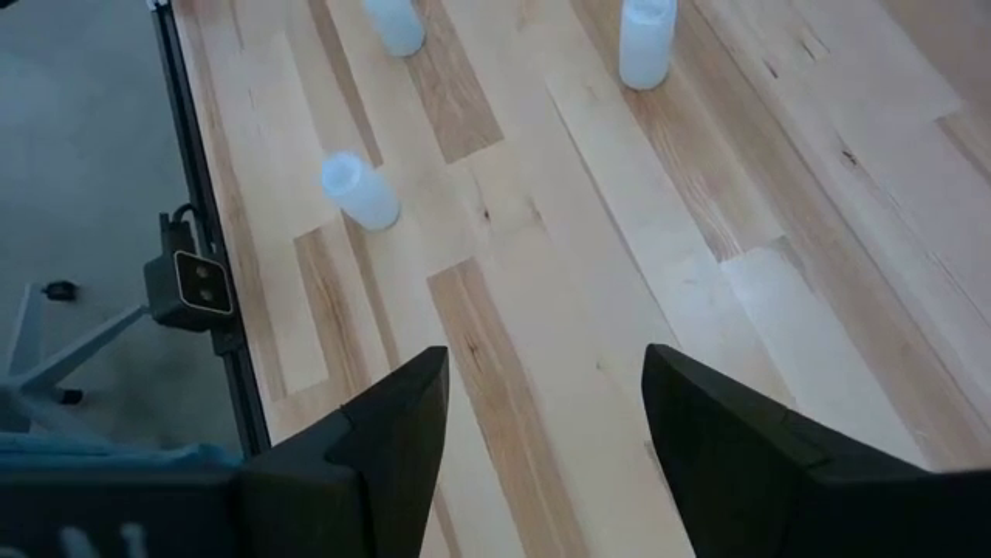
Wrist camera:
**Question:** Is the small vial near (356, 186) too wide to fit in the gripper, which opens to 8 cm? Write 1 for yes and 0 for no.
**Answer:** 0

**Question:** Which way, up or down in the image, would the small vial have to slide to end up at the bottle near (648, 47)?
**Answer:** Up.

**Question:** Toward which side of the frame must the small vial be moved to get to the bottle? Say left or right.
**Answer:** Right.

